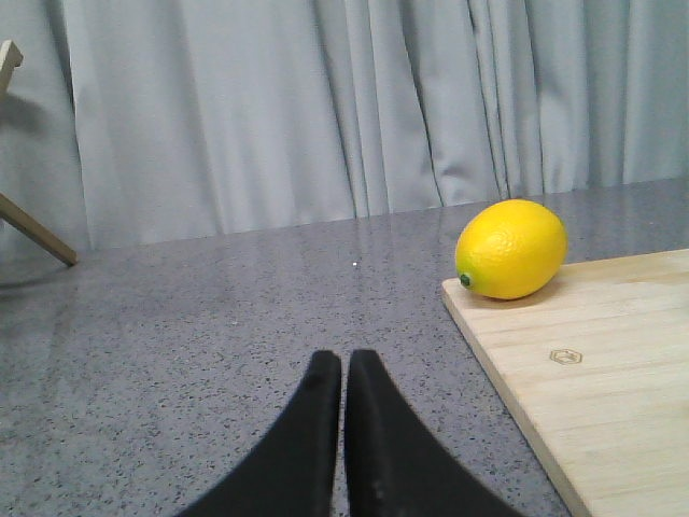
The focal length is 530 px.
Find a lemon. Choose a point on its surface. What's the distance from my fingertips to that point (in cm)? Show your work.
Where the fingertips would meet: pixel (343, 388), depth ≈ 11.6 cm
Lemon: pixel (511, 248), depth ≈ 35.2 cm
Ahead = object depth - fingertip depth = 35.2 - 11.6 = 23.6 cm
Right of the fingertips ≈ 11.1 cm
Down from the fingertips ≈ -2.6 cm
Straight-line distance = √(ahead² + right² + down²) = √(23.6² + 11.1² + (-2.6)²) = 26.2 cm
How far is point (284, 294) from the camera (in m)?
0.49
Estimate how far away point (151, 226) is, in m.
0.73
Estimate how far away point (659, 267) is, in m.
0.41
